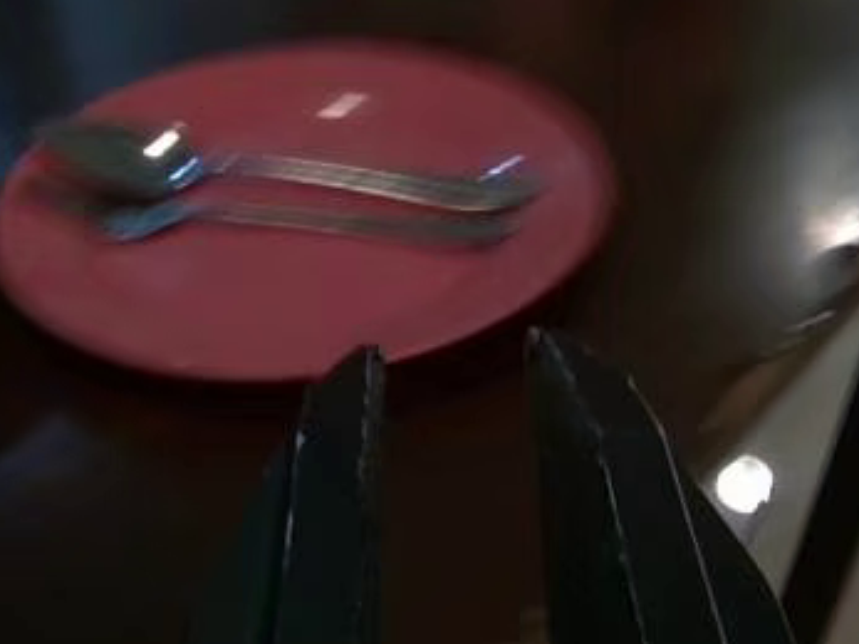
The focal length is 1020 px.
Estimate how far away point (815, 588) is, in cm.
82.0
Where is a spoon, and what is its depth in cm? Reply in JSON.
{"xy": [139, 164], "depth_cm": 40.2}
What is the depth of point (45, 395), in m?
0.321
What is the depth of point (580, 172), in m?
0.388
